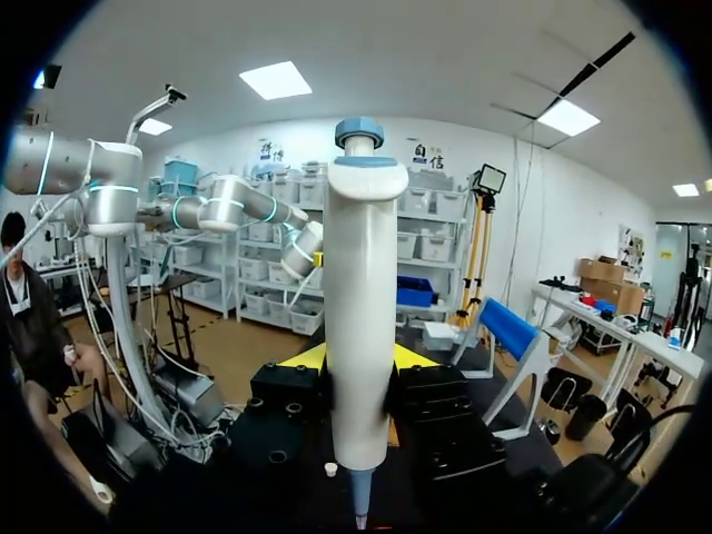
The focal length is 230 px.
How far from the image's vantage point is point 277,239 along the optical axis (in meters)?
2.342

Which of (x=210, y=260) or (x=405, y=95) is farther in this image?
(x=210, y=260)

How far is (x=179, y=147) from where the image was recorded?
9.726ft

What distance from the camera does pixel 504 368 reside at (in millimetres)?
1849

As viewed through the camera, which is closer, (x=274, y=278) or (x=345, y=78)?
(x=345, y=78)

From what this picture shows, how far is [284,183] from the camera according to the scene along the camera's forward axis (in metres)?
2.200

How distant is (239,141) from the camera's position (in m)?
2.786

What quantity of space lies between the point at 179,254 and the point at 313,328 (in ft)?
7.201

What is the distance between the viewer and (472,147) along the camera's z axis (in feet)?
7.808

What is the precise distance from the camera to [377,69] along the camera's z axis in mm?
1576

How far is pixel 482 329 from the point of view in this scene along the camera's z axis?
2536 mm

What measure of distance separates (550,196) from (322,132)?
10.219ft

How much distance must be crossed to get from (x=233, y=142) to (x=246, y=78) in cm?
145.9

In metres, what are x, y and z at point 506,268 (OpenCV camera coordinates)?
(1.772, 0.100, 2.460)

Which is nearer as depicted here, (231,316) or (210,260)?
(231,316)

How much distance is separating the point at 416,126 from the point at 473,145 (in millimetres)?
733

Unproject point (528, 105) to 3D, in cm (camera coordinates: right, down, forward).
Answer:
(167.8, -155.0, 149.1)
